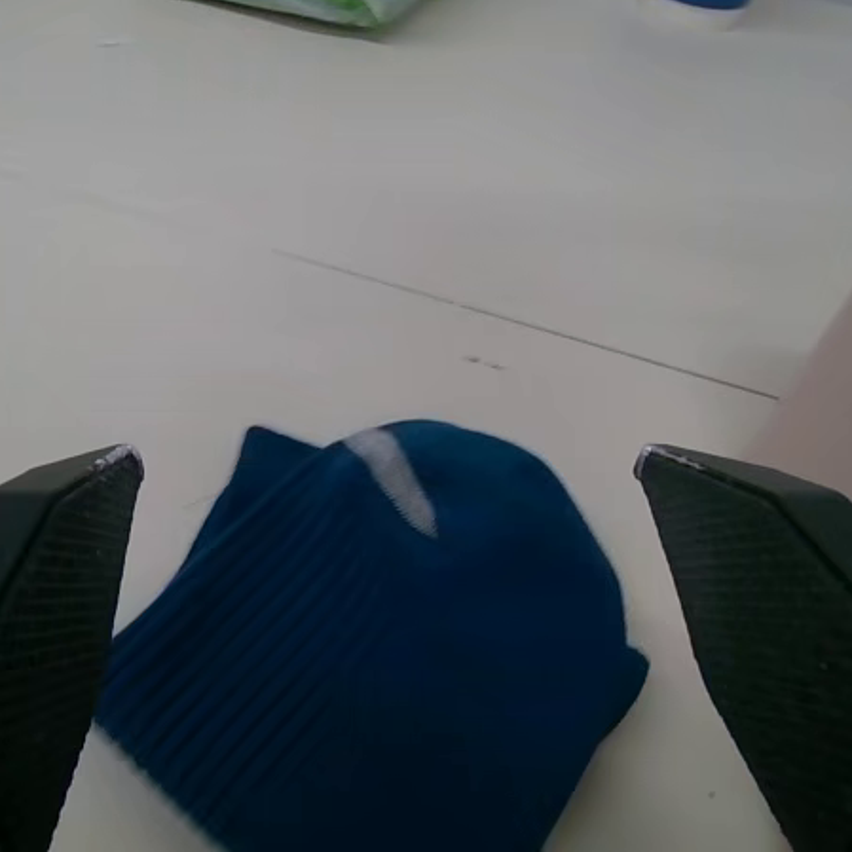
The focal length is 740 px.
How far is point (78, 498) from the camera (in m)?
0.080
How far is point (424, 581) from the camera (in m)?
0.148
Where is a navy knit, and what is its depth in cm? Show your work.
Position in the image: (346, 680)
Edge pixels: (197, 535), (577, 779)
Apparent span = sqrt((577 - 197)**2 + (779 - 535)**2) = 452 px
Physical span ~ 8.5 cm
Distance from the camera = focal length * physical span / apparent span = 740 * 8.5 / 452 = 13.9 cm
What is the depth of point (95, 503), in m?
0.086
